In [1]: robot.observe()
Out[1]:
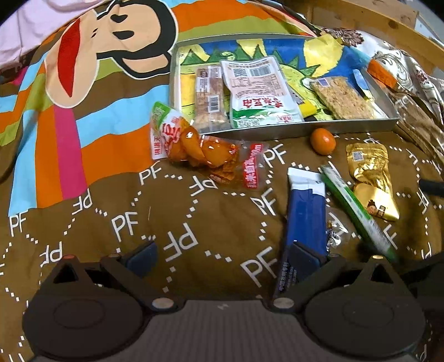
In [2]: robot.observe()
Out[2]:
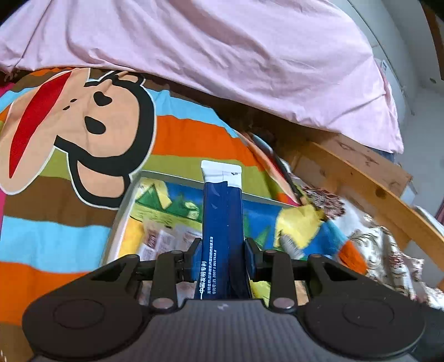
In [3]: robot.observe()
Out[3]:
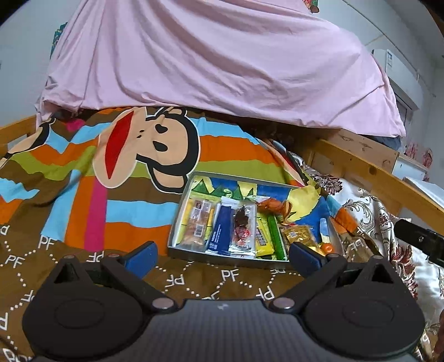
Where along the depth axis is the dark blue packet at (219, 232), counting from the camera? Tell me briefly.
The camera is 39.2 centimetres from the dark blue packet at (219, 232).
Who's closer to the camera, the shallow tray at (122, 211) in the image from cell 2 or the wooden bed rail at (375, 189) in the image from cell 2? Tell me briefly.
The shallow tray is closest.
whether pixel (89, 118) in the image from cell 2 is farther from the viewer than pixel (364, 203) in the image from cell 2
No.
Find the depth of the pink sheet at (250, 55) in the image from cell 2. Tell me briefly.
Roughly 42.5 centimetres.
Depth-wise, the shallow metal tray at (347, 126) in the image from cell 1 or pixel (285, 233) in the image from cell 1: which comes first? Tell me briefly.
Pixel (285, 233) in the image from cell 1 is nearer the lens.
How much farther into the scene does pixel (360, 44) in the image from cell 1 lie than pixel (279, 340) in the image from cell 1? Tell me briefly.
Pixel (360, 44) in the image from cell 1 is farther by 25.3 centimetres.
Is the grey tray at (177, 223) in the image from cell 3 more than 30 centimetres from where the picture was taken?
Yes.
